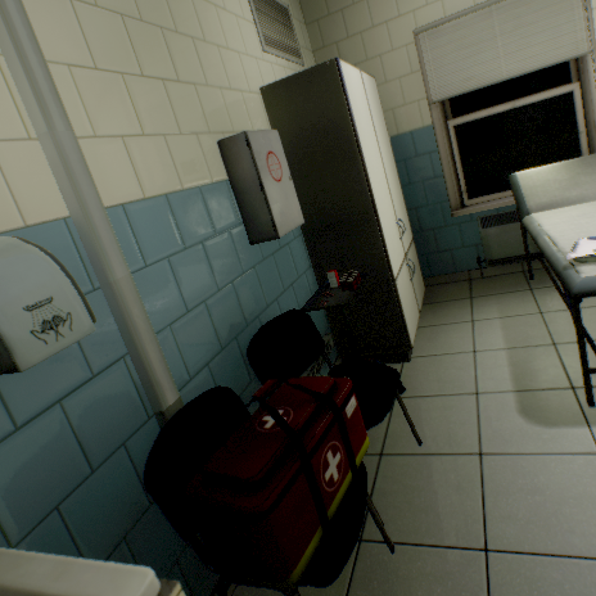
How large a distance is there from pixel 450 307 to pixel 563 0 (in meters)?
2.67

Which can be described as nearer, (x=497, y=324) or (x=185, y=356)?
(x=185, y=356)

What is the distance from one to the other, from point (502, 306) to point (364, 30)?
282cm

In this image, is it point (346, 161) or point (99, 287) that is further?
point (346, 161)

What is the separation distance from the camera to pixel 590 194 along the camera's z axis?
2.95 metres

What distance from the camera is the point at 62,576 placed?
2.58 feet

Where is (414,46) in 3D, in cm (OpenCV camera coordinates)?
(107, -231, 353)

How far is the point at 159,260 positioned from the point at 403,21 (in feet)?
10.9

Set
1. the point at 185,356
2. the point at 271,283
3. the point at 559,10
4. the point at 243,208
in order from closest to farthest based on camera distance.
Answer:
the point at 185,356
the point at 243,208
the point at 271,283
the point at 559,10

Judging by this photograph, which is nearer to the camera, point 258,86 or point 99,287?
point 99,287

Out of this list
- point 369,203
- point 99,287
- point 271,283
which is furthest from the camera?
point 369,203

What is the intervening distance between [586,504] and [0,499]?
1.97 m

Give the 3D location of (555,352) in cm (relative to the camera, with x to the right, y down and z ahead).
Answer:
(165, 34, 259)

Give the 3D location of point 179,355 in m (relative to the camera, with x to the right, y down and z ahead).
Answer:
(-0.48, 0.22, 1.72)

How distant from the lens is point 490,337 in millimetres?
3005

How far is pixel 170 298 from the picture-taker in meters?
1.71

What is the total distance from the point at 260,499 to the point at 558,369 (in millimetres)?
2109

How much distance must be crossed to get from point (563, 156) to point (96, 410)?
162 inches

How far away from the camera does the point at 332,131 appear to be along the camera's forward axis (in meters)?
2.57

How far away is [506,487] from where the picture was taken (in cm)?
183

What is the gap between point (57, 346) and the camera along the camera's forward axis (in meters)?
1.03

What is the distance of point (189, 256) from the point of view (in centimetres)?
185

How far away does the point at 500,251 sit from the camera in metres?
3.84
